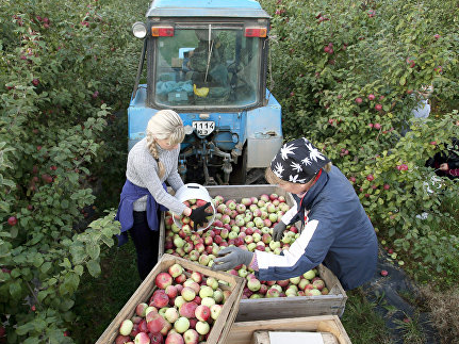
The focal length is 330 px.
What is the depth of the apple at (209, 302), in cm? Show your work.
Opposite edges: (201, 300), (216, 304)
Physical size ≈ 9.6 cm
Size in pixels = √((216 - 201)² + (304 - 300)²) = 16 px
Distance from the camera = focal length × physical size / size in pixels = 330 × 9.6 / 16 = 198.0 cm
